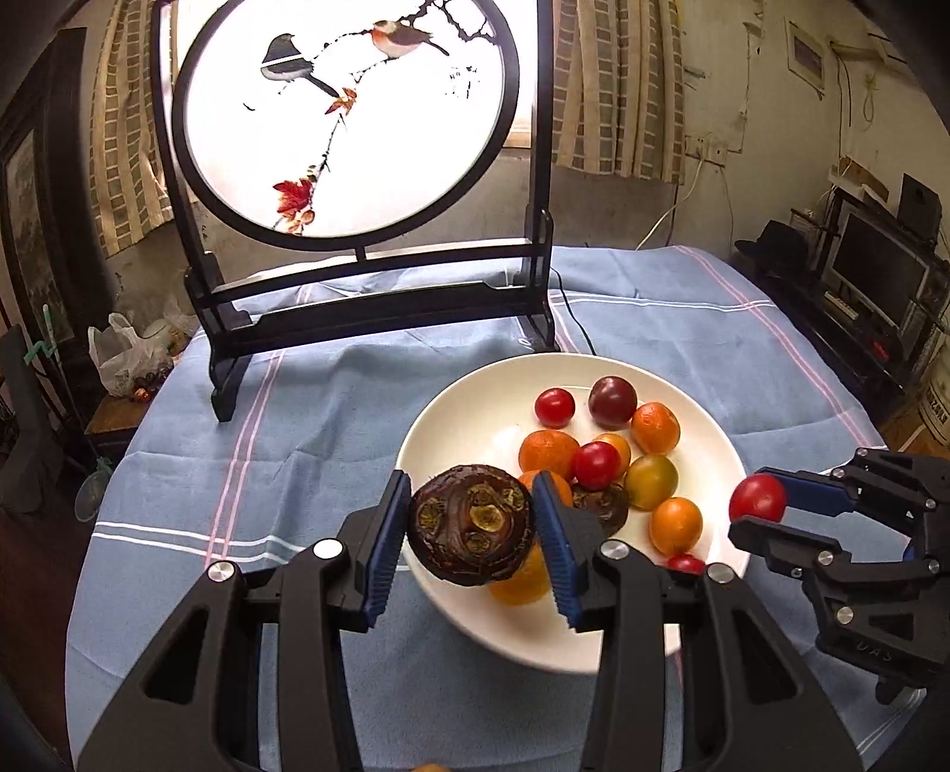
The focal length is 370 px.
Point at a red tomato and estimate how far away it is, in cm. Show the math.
Position in the image: (556, 403)
Edge pixels: (534, 408), (575, 408)
Size in the image = 575 - 534 = 41 px
True size ≈ 3.2 cm
Distance from the camera = focal length * true size / size in the image = 370 * 3.2 / 41 = 28.9 cm
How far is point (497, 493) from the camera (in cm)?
11.3
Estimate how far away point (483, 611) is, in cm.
17.5
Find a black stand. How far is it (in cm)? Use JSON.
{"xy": [236, 339], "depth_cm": 34.0}
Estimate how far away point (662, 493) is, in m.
0.214
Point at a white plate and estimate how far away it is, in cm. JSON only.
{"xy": [480, 421], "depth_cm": 28.9}
